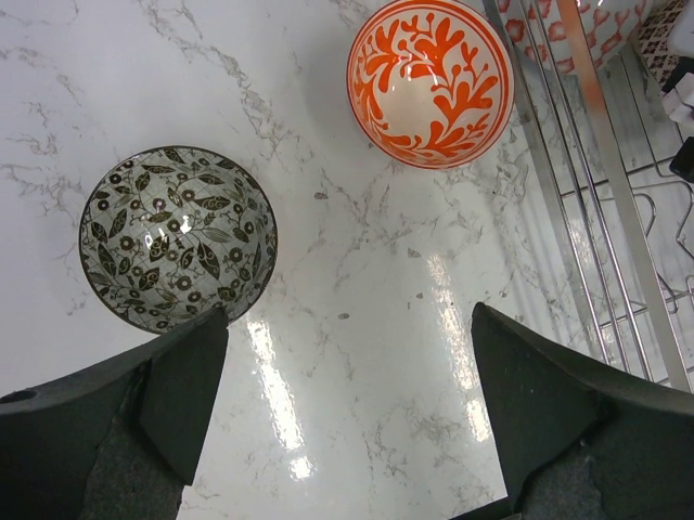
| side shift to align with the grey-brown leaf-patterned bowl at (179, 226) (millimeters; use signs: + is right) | -122 |
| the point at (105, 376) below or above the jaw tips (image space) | below |
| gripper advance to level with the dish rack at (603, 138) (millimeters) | 129 |
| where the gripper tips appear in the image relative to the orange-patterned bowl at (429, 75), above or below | below |
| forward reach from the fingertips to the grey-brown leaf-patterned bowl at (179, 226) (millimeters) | 132 |
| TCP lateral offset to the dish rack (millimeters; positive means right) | 147 |
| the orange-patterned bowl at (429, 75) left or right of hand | right |
